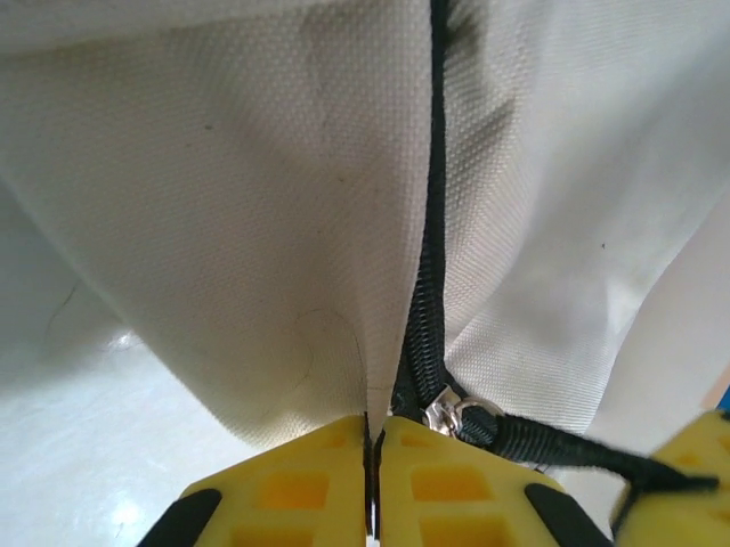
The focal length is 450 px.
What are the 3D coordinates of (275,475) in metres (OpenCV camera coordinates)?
(-0.014, 0.032, 0.070)

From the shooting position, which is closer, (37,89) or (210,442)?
(37,89)

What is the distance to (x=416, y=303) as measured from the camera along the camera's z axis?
0.091m

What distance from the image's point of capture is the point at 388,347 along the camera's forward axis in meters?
0.091

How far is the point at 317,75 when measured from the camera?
72 mm

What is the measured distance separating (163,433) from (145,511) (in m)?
0.024

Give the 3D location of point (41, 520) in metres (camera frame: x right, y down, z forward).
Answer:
(-0.069, 0.053, 0.094)

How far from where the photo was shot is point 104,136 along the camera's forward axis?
71mm

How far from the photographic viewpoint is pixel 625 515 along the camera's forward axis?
0.292 ft

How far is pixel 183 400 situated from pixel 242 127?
6.9 cm

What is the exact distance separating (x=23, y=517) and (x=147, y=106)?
87 mm

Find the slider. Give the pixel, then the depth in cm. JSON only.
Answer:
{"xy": [447, 413], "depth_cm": 10.3}

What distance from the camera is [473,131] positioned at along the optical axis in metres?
0.093

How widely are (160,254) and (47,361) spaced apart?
0.029 metres

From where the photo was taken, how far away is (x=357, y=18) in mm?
67

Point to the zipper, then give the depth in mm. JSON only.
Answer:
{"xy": [434, 228], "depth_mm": 85}

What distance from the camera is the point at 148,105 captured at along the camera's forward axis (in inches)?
2.81

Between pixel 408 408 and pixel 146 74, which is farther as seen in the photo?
pixel 408 408
